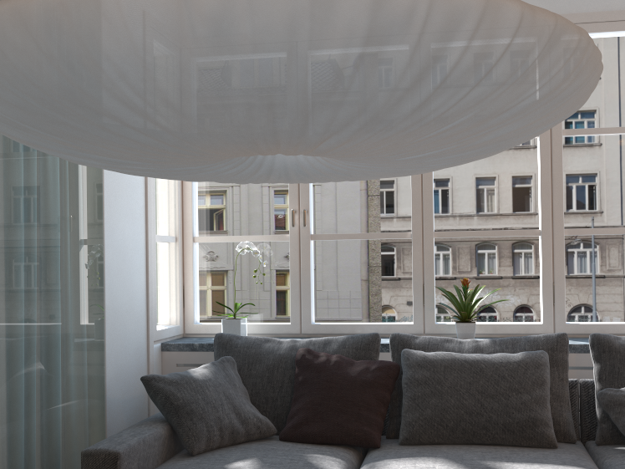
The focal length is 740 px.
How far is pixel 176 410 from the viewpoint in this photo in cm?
311

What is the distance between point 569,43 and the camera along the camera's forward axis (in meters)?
1.31

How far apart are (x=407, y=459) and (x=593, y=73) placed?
1874 mm

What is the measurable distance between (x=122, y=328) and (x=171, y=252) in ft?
58.7

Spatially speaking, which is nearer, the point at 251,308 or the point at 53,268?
the point at 53,268

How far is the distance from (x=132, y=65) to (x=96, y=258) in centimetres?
225

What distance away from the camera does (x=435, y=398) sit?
315cm

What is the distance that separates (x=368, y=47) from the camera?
1.15m

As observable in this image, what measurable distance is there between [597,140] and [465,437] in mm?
55352

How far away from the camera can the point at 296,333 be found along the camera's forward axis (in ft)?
13.6

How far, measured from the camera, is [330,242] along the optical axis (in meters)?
61.4

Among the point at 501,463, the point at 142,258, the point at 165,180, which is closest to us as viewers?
the point at 501,463

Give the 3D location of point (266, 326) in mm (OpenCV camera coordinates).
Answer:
(-257, 521, 4179)

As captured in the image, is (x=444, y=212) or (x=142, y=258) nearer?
(x=142, y=258)

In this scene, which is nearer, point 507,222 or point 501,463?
point 501,463

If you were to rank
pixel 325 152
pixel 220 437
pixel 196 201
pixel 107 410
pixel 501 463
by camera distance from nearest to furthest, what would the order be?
pixel 325 152
pixel 501 463
pixel 220 437
pixel 107 410
pixel 196 201

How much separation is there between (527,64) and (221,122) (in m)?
0.55

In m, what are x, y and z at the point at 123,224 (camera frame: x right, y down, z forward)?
(-0.90, -0.05, 3.56)

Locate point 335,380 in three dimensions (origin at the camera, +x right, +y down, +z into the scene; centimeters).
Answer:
(10, 65, 328)

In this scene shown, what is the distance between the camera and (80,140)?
4.98 ft

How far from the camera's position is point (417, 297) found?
4.02 metres

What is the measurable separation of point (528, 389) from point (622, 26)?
2037 mm

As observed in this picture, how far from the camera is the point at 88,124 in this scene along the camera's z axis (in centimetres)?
141
